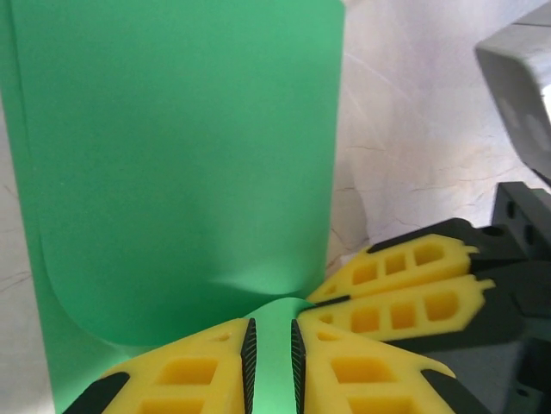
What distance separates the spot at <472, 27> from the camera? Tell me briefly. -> I'd estimate 0.171 m.
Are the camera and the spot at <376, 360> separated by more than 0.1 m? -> no
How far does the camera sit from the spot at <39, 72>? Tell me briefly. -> Roughly 0.070 m.
